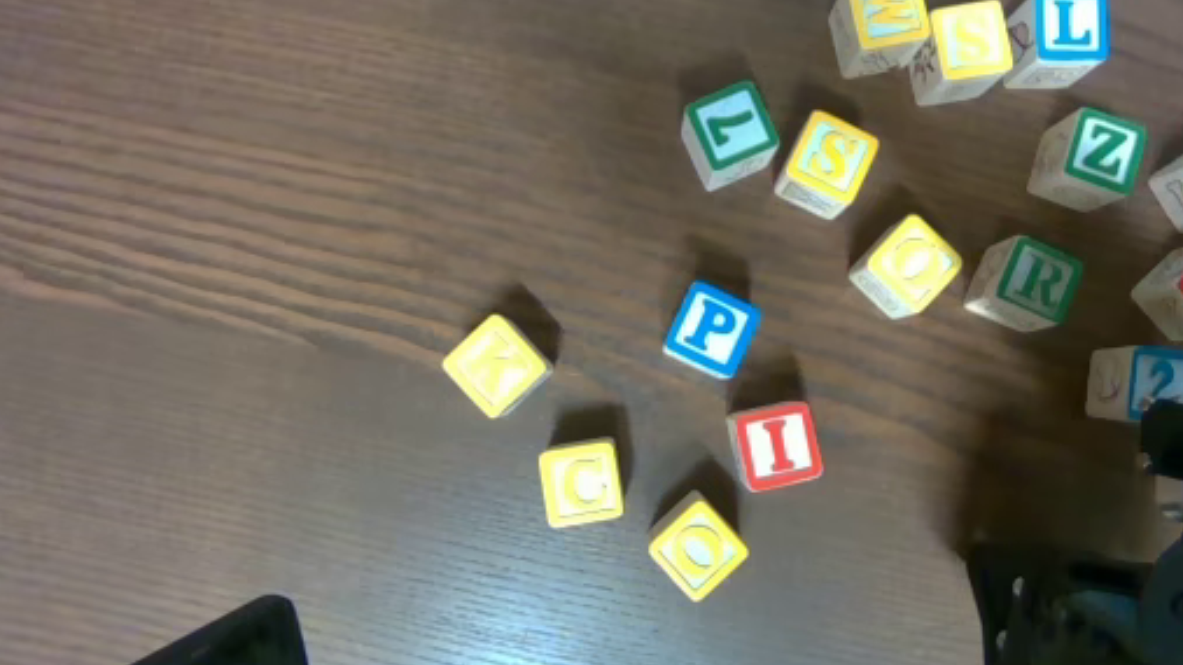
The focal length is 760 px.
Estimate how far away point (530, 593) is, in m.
0.33
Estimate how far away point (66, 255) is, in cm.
32.1
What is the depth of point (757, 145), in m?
0.30
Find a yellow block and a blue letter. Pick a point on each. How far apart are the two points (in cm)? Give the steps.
Yellow block: pixel (577, 467), depth ≈ 29.6 cm
Blue letter: pixel (717, 318), depth ≈ 29.9 cm
Offset in the image plane ≈ 8.0 cm
Depth offset = 29.9 - 29.6 = 0.3 cm
Straight-line distance = sqrt(offset in the image plane^2 + depth offset^2) = sqrt(8.0^2 + 0.3^2) = 8.0 cm
